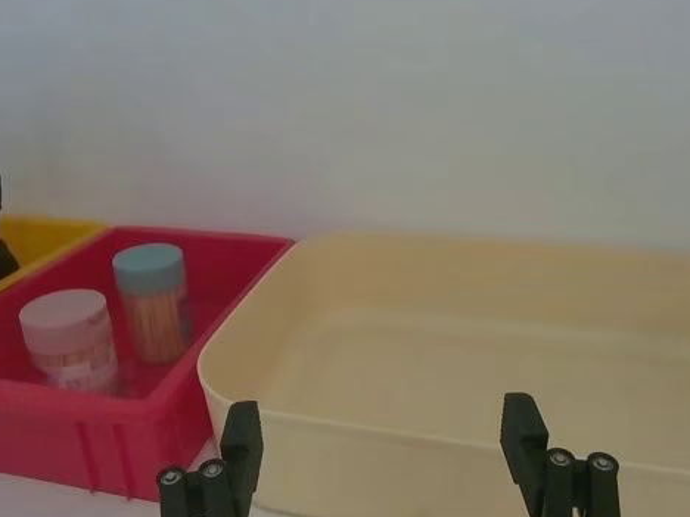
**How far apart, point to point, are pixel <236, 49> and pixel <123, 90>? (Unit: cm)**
It comes to 11.3 centimetres.

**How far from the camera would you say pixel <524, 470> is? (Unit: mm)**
146 millimetres or so.

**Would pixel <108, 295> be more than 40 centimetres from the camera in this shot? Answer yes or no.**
yes

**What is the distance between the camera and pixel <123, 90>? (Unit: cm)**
Roughly 51.2 centimetres from the viewpoint.

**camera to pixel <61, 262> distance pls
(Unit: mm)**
Looks like 461 millimetres.

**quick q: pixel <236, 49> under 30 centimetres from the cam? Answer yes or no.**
no

